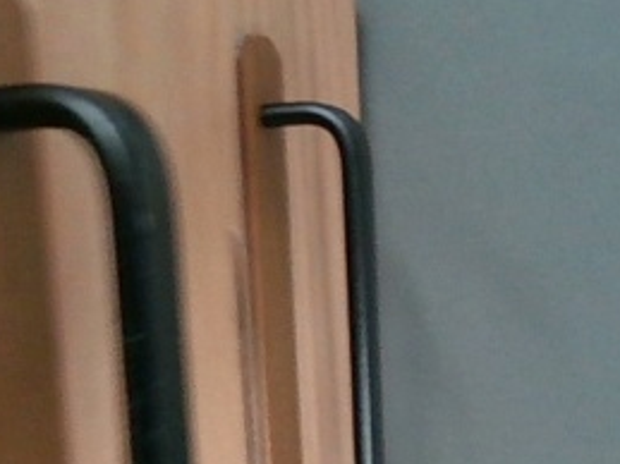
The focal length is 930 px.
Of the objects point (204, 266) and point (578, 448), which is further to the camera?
point (578, 448)

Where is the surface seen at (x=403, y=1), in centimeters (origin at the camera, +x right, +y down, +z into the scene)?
(3.9, -9.7, 40.3)

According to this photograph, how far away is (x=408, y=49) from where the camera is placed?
0.404 metres

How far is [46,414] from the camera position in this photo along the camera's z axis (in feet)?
0.574

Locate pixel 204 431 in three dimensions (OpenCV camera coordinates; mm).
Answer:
(-29, 55, 247)

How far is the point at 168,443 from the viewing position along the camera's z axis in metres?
0.146

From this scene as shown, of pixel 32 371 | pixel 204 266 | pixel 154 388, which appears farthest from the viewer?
pixel 204 266

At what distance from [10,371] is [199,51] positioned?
0.390 feet

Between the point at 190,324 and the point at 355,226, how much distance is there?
7.5cm

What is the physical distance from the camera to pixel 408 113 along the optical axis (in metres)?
0.407

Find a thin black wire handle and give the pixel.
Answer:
(152, 422)

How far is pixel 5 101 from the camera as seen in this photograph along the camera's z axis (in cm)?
15.6

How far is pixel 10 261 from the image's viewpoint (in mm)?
168

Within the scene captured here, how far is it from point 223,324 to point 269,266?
1.56 inches

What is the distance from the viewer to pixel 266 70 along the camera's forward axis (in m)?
0.303

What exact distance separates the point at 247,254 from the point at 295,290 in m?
0.041

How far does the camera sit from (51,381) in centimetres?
17.7

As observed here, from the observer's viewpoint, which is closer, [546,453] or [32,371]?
[32,371]
